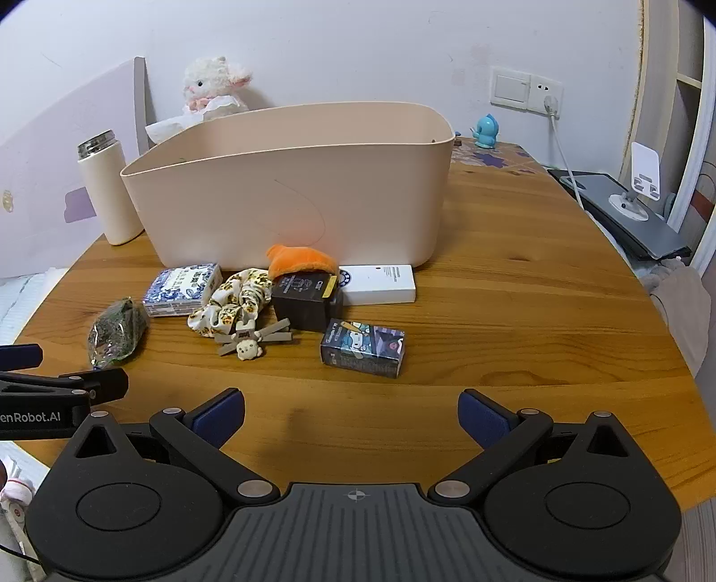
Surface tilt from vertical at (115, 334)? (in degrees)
55 degrees
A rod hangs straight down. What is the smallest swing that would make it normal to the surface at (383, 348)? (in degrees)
3 degrees
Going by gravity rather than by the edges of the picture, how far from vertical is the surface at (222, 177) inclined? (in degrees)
5 degrees
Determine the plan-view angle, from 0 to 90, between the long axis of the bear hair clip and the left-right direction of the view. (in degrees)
12 degrees
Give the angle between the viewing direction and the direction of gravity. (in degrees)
49 degrees
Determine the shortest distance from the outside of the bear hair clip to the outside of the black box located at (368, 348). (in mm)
26 mm
